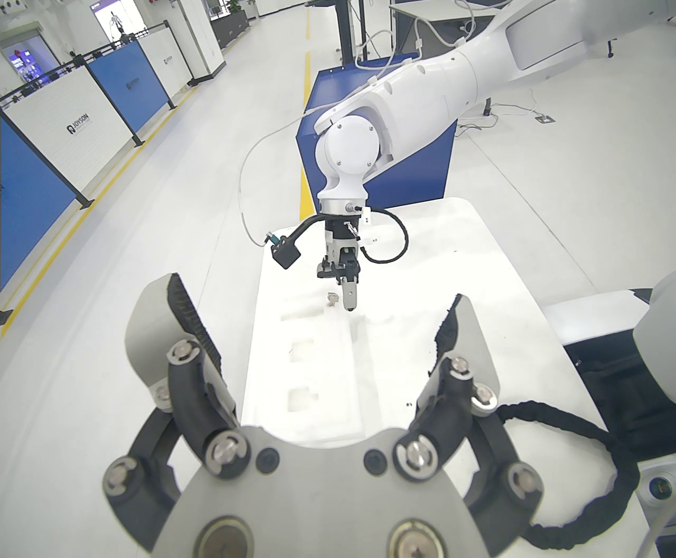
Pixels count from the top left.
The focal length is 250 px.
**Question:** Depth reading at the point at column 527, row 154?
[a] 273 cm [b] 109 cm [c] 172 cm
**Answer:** [c]

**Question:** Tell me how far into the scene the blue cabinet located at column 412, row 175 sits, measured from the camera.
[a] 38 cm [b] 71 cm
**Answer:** [b]

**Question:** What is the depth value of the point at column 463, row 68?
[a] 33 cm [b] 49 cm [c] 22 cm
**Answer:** [a]

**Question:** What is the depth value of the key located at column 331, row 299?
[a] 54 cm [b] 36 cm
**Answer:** [a]

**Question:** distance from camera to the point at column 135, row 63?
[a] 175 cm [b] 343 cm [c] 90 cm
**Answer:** [b]

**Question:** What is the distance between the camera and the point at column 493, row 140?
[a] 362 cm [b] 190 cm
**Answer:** [b]

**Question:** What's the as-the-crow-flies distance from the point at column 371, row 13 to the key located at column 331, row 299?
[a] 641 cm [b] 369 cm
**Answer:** [a]

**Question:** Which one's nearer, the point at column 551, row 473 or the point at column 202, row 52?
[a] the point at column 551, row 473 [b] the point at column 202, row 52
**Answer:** [a]

